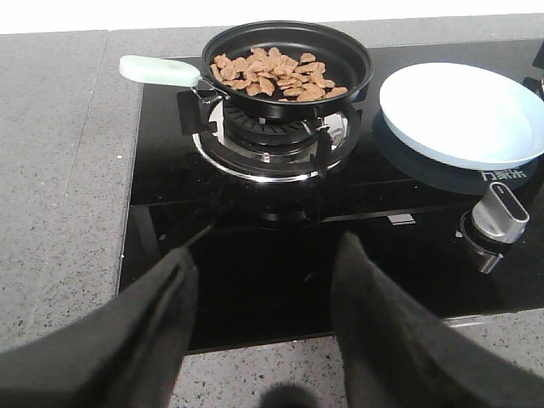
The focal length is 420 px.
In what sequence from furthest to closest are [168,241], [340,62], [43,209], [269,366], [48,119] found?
[48,119] → [340,62] → [43,209] → [168,241] → [269,366]

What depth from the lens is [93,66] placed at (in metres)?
0.559

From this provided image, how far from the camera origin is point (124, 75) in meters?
0.321

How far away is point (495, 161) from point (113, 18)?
554 millimetres

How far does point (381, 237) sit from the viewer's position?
1.184 feet

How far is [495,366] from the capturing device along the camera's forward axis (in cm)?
6.8

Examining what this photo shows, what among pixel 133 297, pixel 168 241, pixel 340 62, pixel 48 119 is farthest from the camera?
pixel 48 119

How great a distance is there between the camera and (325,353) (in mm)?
291

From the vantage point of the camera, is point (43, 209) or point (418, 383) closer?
point (418, 383)

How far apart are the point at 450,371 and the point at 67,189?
0.400 meters

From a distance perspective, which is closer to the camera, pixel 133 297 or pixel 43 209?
pixel 133 297

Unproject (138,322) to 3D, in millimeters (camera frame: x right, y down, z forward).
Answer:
(-25, 26, 79)

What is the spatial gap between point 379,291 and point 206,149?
352 mm

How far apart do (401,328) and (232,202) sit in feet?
1.023

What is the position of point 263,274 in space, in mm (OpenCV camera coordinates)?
(-7, 71, 332)

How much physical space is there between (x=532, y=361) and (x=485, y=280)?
0.212 feet

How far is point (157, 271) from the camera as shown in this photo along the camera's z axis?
9.9cm

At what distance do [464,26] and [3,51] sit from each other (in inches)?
27.23

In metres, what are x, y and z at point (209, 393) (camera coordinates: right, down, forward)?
(-0.041, 0.134, 0.270)

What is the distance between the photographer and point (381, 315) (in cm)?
8.9

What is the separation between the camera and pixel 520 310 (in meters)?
0.316

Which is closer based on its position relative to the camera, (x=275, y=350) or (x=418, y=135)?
(x=275, y=350)

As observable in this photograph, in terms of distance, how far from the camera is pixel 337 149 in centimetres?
42.9
